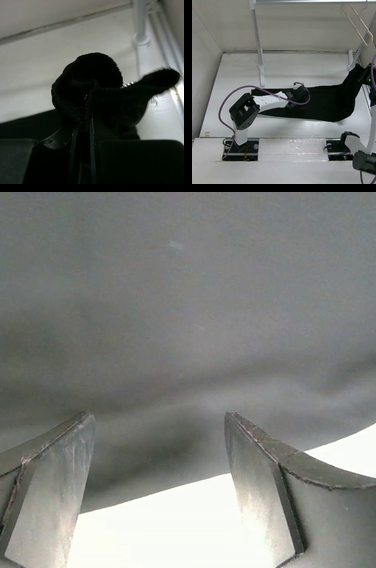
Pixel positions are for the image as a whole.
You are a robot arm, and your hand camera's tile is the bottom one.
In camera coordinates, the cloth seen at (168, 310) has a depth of 166 millimetres.
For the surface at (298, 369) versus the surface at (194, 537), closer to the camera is the surface at (298, 369).
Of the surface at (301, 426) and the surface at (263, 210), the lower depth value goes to the surface at (263, 210).
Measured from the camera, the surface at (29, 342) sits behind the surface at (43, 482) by 59 millimetres.
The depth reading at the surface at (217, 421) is 205 millimetres.
